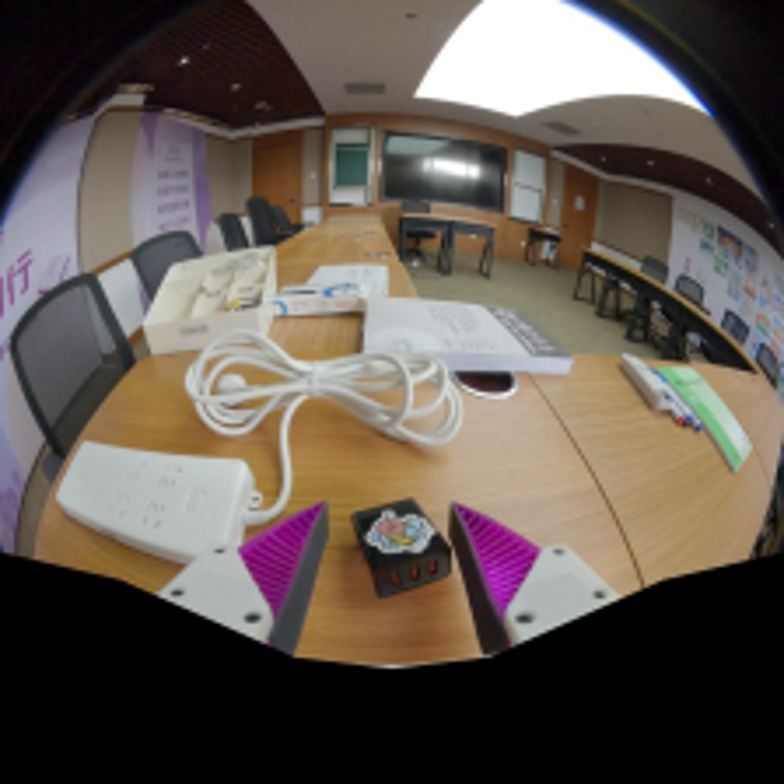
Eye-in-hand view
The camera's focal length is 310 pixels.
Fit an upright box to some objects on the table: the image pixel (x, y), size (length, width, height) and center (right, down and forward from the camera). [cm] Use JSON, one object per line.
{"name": "black usb charger", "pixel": [404, 551], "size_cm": [5.3, 4.4, 3.8], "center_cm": [0.4, 9.6, 16.8]}

